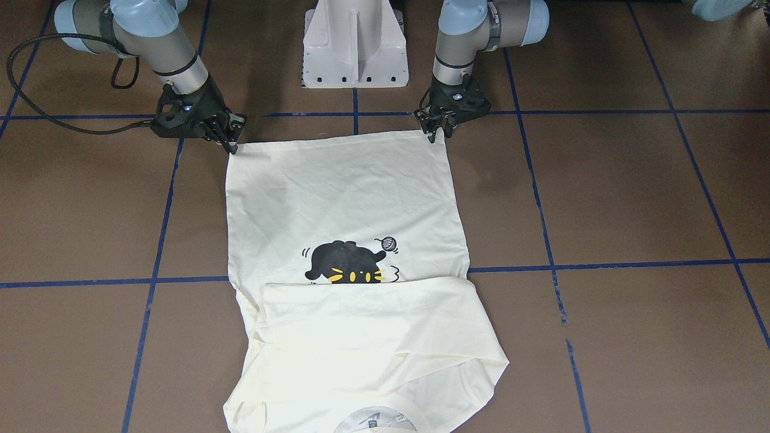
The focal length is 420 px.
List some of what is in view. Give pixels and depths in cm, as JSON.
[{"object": "cream long sleeve cat shirt", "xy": [362, 311], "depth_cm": 79.9}]
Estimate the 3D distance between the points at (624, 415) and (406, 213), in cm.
55.2
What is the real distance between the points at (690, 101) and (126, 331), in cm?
139.6
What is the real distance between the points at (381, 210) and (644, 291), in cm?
56.5
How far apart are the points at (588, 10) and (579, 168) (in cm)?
54.6
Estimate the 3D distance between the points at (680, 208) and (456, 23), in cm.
66.2
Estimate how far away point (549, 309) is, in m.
0.82
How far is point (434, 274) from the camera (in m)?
0.84
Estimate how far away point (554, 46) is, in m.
1.13
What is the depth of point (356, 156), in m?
0.94
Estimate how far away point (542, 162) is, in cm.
96.7
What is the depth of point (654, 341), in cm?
81.0
